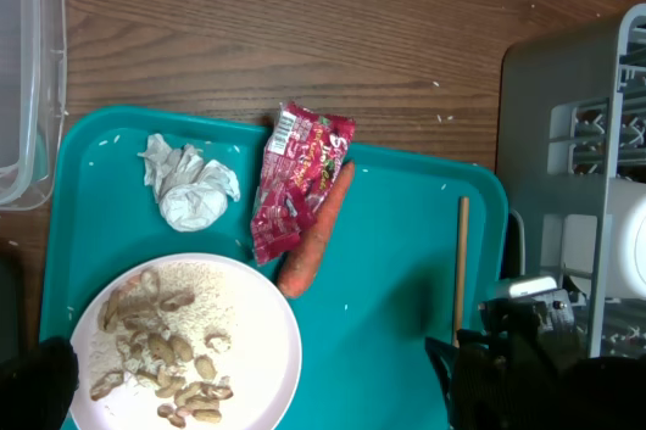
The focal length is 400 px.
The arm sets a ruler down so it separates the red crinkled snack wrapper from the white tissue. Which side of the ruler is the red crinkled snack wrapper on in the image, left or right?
Right.
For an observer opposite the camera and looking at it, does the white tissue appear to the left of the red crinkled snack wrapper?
No.
